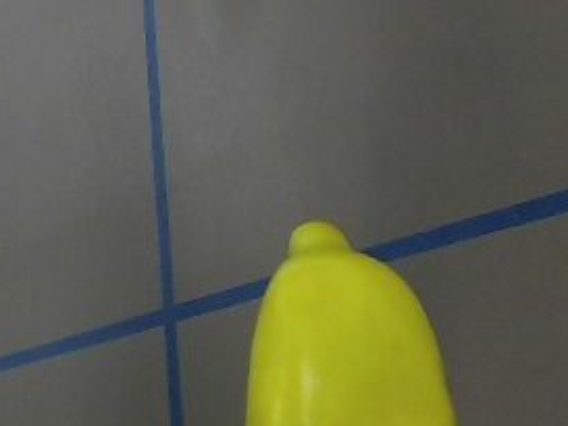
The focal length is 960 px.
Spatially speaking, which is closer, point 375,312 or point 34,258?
point 375,312

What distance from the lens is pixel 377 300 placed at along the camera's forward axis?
6.49 inches

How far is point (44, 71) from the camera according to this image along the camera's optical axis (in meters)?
0.72

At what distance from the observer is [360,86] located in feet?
1.72

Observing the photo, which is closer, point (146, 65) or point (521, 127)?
point (521, 127)

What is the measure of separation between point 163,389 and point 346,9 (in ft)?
0.82

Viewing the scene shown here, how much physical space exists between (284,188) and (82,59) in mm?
226

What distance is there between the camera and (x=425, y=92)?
49.6 cm

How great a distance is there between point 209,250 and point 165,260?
37mm

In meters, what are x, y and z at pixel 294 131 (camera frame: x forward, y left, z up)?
(0.550, -0.006, 0.047)

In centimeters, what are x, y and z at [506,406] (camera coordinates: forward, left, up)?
(44.6, -10.0, -8.6)

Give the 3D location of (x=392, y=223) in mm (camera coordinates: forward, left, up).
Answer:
(498, -56, -5)

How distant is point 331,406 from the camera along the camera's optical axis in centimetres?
15.1

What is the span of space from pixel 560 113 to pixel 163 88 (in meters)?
0.28

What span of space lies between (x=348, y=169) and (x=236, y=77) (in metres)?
0.11

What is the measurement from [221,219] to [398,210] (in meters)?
0.12

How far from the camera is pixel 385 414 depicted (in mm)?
152

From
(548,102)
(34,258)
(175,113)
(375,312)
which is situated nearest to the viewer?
(375,312)

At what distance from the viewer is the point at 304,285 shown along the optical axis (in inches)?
6.57

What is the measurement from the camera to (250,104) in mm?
576

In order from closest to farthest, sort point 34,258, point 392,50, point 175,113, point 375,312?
point 375,312 < point 392,50 < point 175,113 < point 34,258

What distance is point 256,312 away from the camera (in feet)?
1.79
